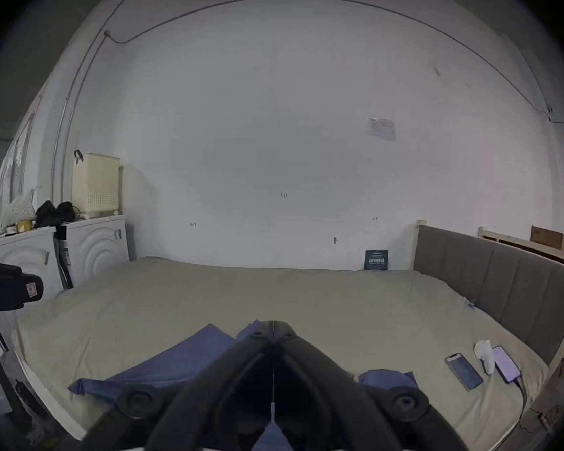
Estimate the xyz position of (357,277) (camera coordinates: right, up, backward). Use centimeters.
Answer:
(44.0, -29.4, -102.9)

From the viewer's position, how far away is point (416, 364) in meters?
0.339

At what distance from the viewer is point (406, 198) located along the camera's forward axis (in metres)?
1.166

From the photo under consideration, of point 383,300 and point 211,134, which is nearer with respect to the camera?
point 383,300

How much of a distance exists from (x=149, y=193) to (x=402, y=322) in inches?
68.59

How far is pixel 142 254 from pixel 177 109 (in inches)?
47.62

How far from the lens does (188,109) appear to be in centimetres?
117.6

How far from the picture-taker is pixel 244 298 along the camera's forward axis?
762 mm

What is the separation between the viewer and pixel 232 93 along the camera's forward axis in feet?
3.776

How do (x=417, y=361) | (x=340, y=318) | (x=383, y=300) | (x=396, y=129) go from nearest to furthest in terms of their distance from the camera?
(x=417, y=361), (x=340, y=318), (x=383, y=300), (x=396, y=129)

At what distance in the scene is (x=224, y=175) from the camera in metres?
1.218

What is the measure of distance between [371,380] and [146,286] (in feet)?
3.272

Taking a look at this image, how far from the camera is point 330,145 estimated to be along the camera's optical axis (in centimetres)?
116.4

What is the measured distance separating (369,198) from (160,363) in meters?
1.339

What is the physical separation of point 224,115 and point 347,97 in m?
0.863

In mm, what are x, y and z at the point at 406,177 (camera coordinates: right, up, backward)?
(870, 346, -1152)

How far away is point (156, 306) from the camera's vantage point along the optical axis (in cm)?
60.6

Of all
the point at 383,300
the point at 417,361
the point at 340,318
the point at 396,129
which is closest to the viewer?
the point at 417,361

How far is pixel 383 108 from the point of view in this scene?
1110mm

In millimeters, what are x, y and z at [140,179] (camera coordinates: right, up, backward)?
(-1138, 396, -1255)

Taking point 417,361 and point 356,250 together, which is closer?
point 417,361

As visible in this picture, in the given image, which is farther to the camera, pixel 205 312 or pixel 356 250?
pixel 356 250

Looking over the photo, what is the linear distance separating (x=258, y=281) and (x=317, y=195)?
0.644 metres
